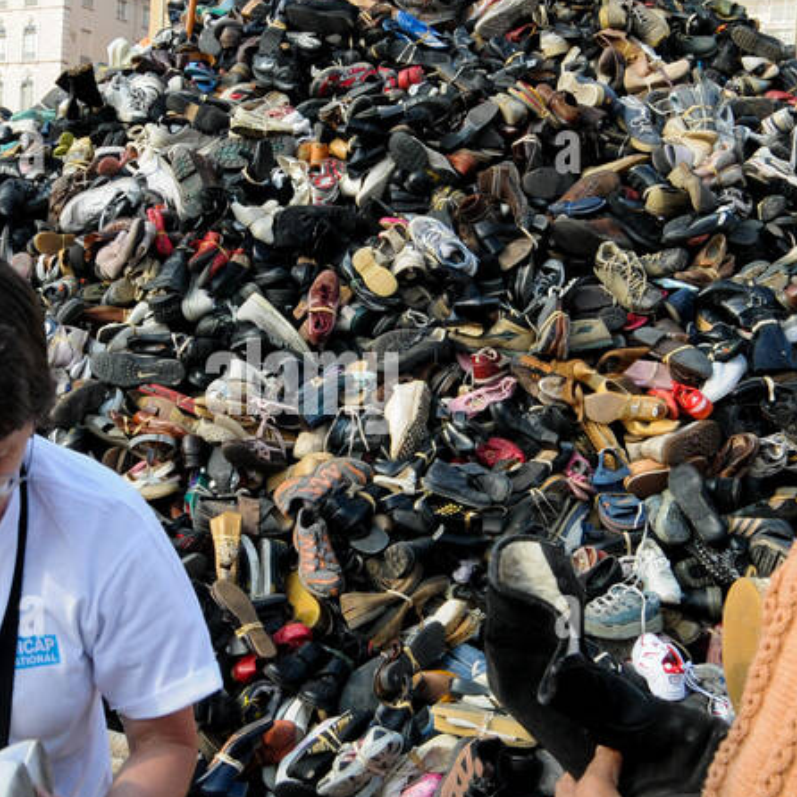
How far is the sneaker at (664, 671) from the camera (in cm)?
504.1
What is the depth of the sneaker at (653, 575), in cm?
584.0
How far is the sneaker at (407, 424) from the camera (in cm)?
655.1
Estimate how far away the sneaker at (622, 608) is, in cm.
569.9
